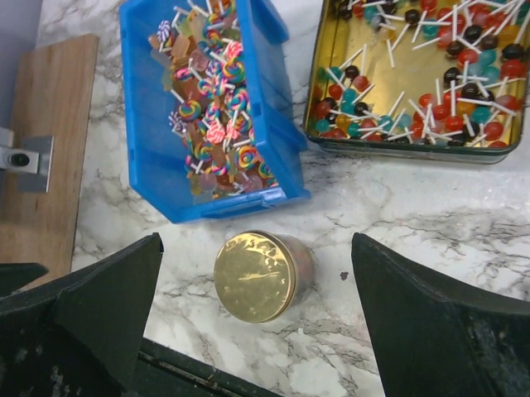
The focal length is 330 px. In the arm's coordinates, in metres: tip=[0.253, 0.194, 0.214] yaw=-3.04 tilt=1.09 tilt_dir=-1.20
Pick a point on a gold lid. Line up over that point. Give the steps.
Gold lid: pixel (254, 276)
Spot straight below the gripper: (352, 246)
Error right in the image ≈ -0.075 m
Error up in the image ≈ -0.026 m
Image right, in the arm's axes = (cos(yaw), sin(yaw)) = (cos(-3.04), sin(-3.04)) = (-0.995, -0.101)
Image up, in the arm's axes = (-sin(yaw), cos(yaw)) = (0.101, -0.995)
Move = error right * image right + error up * image up = -0.075 * (-0.995, -0.101) + (-0.026) * (0.101, -0.995) = (0.072, 0.033) m
Goal = tip + move = (0.253, 0.194) + (0.072, 0.033) = (0.325, 0.227) m
Distance to move = sqrt(0.072^2 + 0.033^2) = 0.079 m
Already lined up (within 0.02 m)? 0.079 >= 0.02, so no
